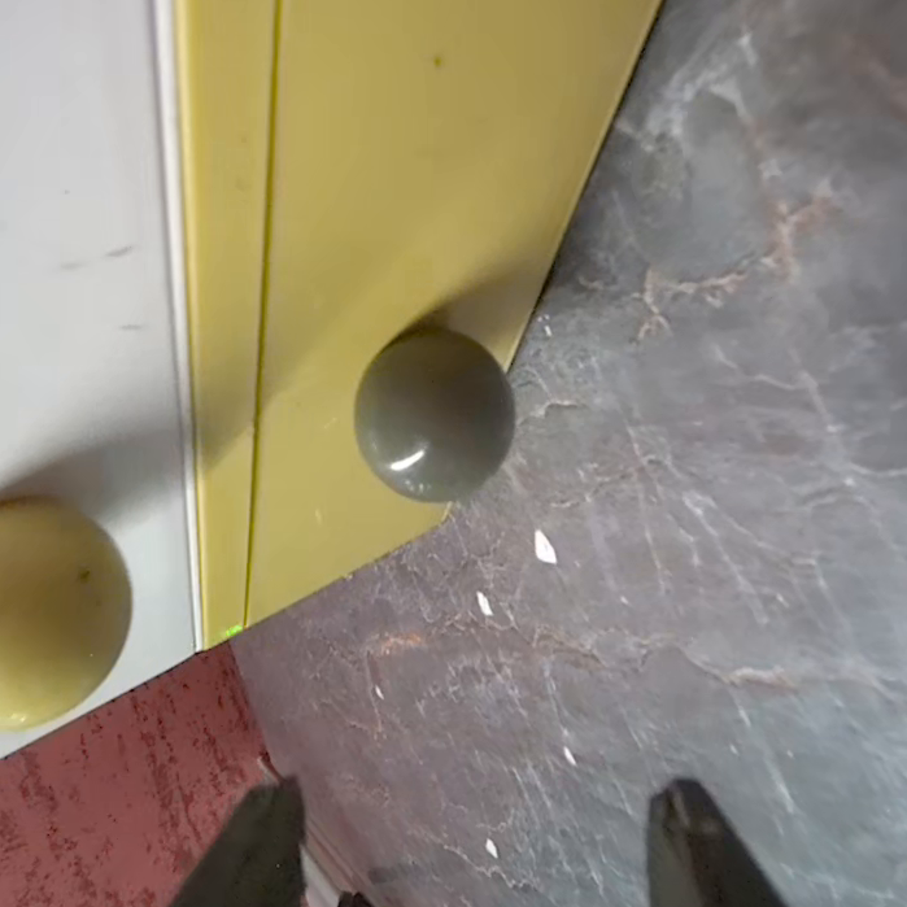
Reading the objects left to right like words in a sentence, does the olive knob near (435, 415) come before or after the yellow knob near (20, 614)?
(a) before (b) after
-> (b) after
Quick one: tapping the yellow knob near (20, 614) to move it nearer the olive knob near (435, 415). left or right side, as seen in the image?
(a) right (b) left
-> (b) left
